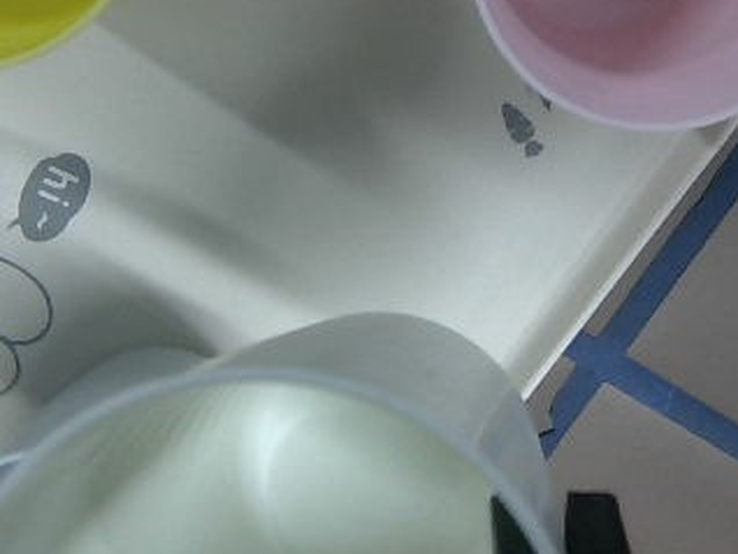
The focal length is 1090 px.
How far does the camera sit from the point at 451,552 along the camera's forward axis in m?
0.21

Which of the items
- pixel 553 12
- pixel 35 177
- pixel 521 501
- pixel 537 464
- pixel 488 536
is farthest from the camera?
pixel 35 177

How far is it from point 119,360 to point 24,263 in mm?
37

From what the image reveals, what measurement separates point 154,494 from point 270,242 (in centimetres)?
11.2

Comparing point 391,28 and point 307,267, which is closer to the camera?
point 391,28

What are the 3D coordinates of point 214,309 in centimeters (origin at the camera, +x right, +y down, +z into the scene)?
(-4.2, 0.8, 30.5)

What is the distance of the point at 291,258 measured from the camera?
29.8cm

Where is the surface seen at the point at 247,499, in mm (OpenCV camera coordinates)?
(-23, 42, 218)

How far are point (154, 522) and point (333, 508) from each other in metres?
0.04

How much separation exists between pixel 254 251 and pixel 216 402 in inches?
3.68

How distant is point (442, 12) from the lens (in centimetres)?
27.2

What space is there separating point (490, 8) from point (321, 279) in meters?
0.11

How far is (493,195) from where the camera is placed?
0.945 feet

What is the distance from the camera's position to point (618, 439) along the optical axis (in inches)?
12.40

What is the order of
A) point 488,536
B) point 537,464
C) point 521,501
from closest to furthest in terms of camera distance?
point 521,501
point 537,464
point 488,536

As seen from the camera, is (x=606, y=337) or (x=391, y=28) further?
(x=606, y=337)

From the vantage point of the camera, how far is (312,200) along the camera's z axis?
293 millimetres

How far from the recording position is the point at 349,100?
0.927 feet

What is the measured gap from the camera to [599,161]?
283mm

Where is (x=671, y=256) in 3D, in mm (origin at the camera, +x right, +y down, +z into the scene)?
(83, -5, 292)

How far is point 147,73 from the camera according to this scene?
284mm

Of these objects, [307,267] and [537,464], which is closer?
[537,464]

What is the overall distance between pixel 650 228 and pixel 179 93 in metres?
0.13
